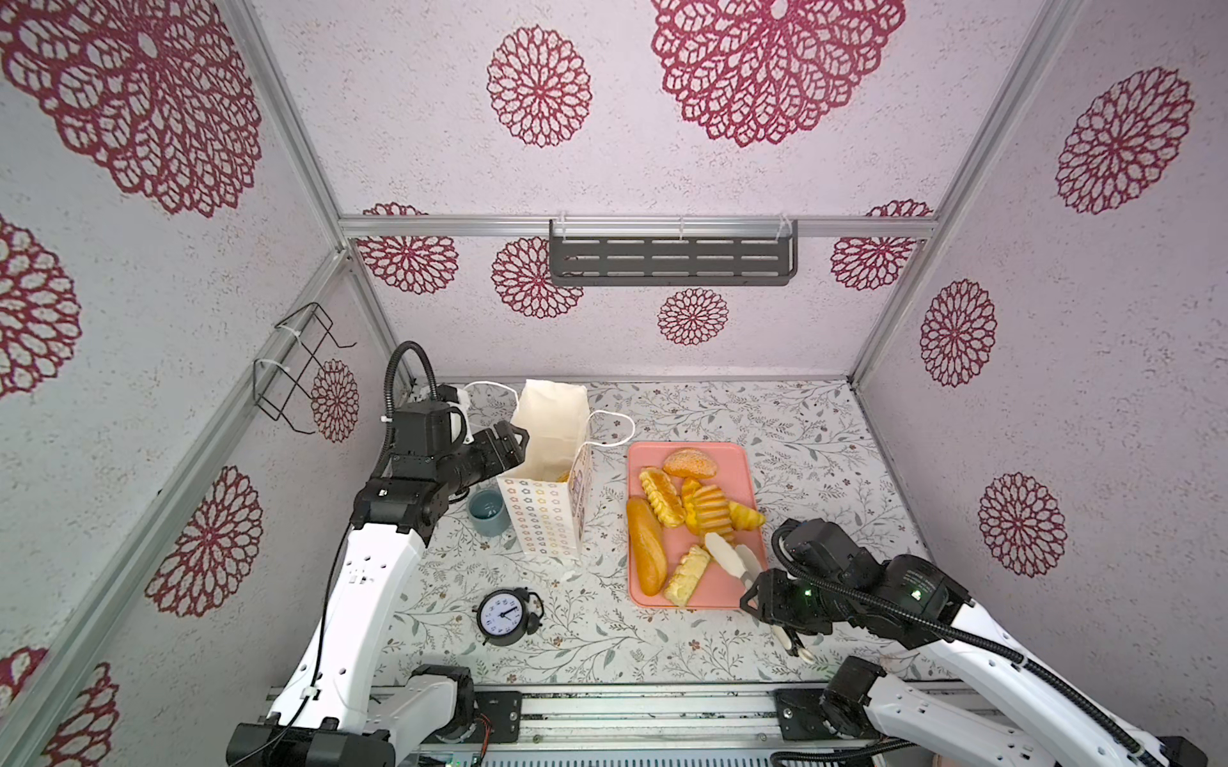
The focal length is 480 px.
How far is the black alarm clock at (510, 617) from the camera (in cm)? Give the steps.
True span ≈ 11.0 cm
Opposite edges: (478, 617), (541, 617)
Span in pixels = 541 - 478 = 63 px
Distance from the camera = focal length · true span / span in pixels = 480 · 11.0 / 63 = 83.8 cm
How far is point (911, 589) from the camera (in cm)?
47.6
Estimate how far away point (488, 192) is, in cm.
90.9
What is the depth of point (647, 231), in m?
0.941
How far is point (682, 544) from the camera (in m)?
0.938
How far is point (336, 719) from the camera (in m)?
0.383
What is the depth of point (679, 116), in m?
0.813
